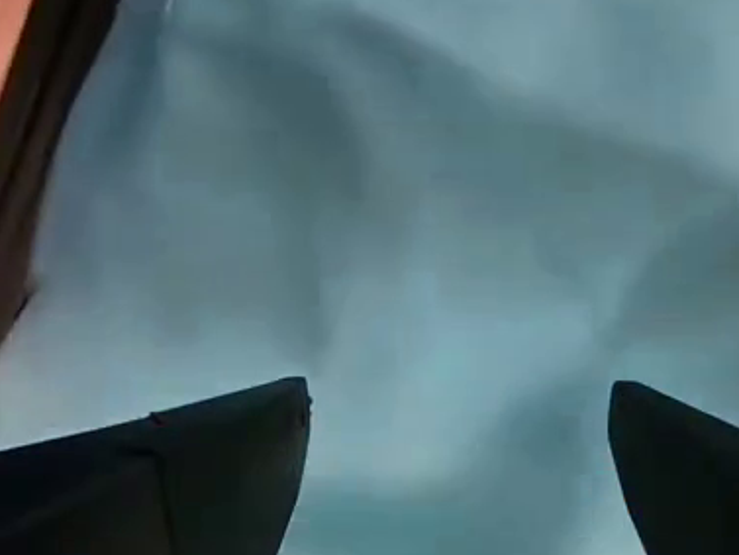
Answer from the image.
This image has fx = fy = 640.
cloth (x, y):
column 443, row 295
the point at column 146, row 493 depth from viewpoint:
0.065 m
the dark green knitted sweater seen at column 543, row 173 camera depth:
Not in frame
